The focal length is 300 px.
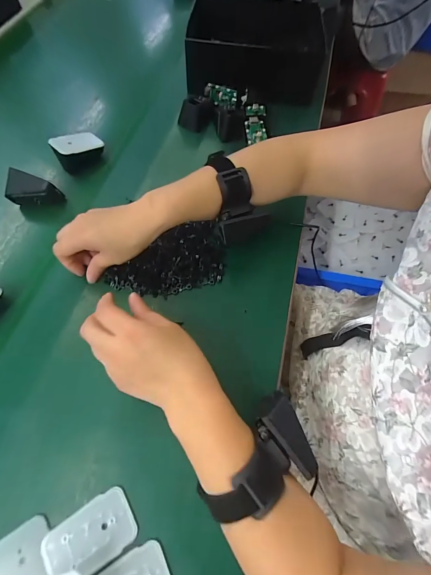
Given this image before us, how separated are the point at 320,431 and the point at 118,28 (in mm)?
1319

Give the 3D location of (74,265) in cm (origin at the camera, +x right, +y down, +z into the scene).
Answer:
(-16.4, -2.6, 34.6)

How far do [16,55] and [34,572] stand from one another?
0.926 meters

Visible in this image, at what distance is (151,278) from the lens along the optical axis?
36.5 centimetres

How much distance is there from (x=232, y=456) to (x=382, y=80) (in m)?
1.322

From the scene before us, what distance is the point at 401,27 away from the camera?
787mm

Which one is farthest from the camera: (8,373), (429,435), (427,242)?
(8,373)

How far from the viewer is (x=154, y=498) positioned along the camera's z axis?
27.8cm

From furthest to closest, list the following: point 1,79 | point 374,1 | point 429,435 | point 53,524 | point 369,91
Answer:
point 369,91
point 374,1
point 1,79
point 53,524
point 429,435

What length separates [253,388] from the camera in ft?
1.188

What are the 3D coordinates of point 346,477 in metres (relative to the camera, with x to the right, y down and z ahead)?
(0.145, 0.210, 0.332)

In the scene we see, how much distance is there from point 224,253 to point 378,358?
0.685ft

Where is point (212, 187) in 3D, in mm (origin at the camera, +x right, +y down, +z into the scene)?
(-3, -109, 317)

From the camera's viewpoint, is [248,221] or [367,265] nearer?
[248,221]

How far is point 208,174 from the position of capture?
1.051ft

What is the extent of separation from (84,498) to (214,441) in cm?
14.0

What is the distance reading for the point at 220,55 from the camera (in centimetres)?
48.2

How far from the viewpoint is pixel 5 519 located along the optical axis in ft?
0.871

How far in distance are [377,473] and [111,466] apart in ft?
0.866

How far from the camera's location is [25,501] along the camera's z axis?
0.272 metres

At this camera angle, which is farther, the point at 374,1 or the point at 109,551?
the point at 374,1

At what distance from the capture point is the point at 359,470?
1.043 feet

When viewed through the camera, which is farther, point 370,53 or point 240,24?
point 370,53
